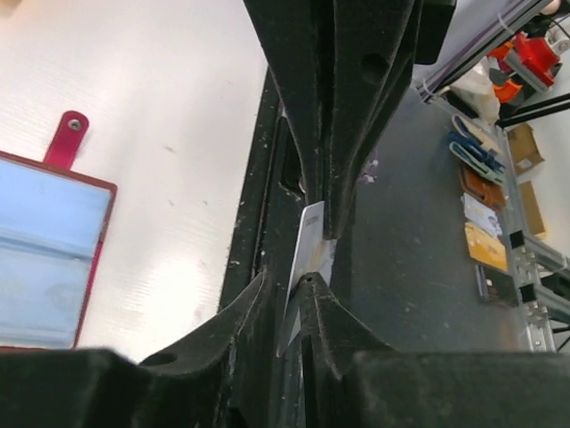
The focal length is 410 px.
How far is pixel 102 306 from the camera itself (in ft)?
1.083

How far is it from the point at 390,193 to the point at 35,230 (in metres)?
0.453

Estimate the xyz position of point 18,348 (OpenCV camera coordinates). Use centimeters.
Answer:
(-18.4, 9.3, 28.4)

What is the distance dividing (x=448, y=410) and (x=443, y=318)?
575mm

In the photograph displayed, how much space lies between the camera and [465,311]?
582 mm

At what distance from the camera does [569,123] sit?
2330mm

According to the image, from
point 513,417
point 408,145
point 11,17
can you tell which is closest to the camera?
point 513,417

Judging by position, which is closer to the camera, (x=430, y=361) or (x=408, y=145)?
(x=430, y=361)

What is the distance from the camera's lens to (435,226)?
631 millimetres

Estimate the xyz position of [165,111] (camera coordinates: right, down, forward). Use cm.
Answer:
(-12.8, -10.9, 44.8)

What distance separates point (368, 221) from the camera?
1.807ft

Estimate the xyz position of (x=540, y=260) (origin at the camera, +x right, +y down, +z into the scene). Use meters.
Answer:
(0.497, 0.091, 0.760)

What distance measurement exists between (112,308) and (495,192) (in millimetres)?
707

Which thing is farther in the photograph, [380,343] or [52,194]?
[52,194]

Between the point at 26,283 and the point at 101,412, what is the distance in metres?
0.324

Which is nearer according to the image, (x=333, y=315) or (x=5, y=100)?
(x=333, y=315)

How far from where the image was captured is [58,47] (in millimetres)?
411

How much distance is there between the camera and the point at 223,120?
48.8cm

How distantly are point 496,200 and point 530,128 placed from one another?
2.097m

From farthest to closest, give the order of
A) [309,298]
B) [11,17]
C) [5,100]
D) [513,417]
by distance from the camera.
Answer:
[11,17]
[5,100]
[309,298]
[513,417]

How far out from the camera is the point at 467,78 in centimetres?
80.1

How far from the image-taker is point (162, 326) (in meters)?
0.348

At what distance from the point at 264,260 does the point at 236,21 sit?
13.96 inches
